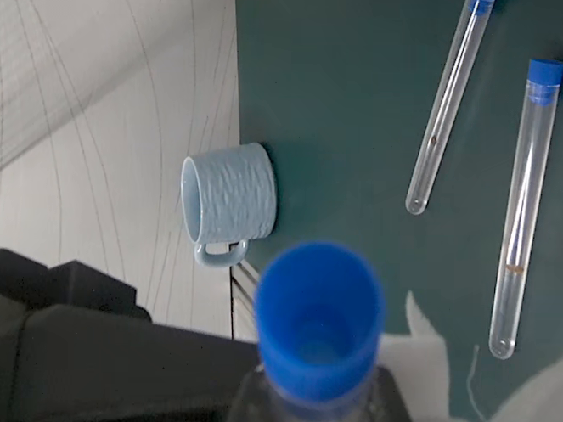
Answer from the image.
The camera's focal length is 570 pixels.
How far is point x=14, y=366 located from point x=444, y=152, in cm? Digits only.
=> 29.9
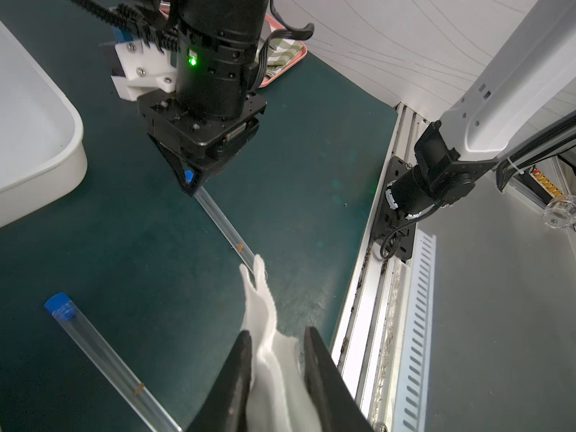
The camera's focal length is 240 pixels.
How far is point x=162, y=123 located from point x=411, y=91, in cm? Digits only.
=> 61.5
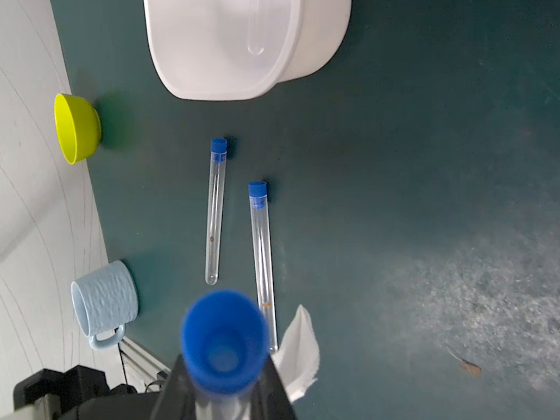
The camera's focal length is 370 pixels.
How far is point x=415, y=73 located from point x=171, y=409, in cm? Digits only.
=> 20.1
